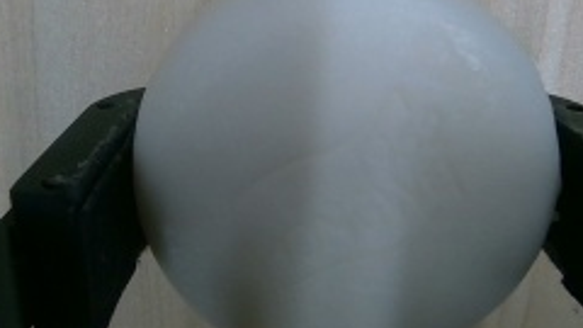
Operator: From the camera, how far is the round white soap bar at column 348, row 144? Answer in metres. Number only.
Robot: 0.069
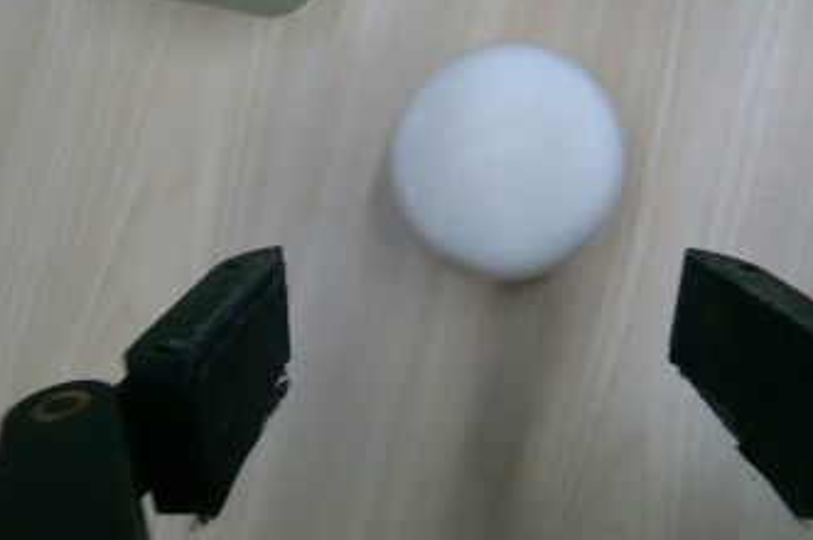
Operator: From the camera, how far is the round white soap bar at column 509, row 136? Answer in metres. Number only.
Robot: 0.141
